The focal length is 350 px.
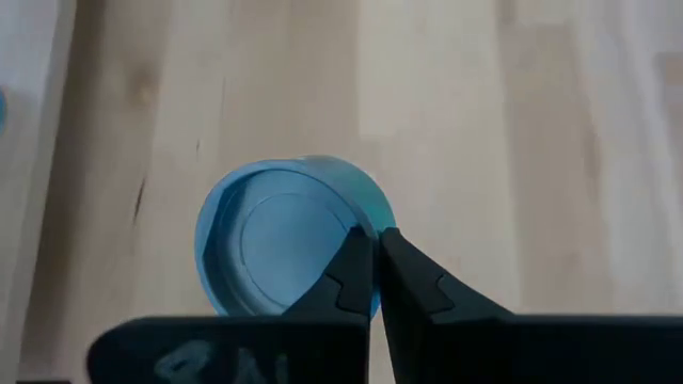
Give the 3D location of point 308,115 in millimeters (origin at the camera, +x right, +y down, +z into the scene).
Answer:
(-21, -50, 233)

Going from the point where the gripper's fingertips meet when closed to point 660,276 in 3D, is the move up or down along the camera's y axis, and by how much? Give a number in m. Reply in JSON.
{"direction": "down", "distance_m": 0.030}

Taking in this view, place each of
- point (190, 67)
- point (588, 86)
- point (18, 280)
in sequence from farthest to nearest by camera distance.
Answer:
point (190, 67) > point (588, 86) > point (18, 280)

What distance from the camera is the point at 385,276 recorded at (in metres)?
0.091

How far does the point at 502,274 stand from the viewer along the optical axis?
199 millimetres

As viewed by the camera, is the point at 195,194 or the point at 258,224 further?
the point at 195,194

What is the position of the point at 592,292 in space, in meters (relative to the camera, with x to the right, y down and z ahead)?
(0.142, 0.058, 0.192)

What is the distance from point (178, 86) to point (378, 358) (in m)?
0.226

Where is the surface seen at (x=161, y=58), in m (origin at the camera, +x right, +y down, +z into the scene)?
(-0.133, -0.098, 0.255)

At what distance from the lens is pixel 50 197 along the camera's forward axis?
22.1 centimetres

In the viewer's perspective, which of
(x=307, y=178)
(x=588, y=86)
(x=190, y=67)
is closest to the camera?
(x=307, y=178)

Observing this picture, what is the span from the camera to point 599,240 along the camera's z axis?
0.198m

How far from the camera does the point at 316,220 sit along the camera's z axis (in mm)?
111

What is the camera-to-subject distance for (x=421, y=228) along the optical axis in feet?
0.688

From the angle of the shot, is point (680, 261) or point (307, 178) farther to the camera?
point (680, 261)

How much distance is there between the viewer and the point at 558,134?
0.214 m

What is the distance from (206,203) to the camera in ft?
0.379

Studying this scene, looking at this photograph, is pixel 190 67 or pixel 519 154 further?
pixel 190 67

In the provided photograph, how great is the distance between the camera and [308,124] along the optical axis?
0.232 m

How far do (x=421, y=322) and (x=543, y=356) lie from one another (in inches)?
1.30

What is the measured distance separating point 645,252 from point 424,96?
157 millimetres

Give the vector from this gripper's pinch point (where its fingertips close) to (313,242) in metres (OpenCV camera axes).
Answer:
(-0.020, -0.001, 0.003)

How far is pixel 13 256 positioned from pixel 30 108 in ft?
0.290

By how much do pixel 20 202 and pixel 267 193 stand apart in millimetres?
175

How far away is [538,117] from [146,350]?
242 mm

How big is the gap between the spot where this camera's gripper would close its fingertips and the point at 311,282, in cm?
2.4

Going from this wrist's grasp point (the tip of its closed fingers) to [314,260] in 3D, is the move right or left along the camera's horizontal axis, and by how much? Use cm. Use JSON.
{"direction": "left", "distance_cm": 1.9}
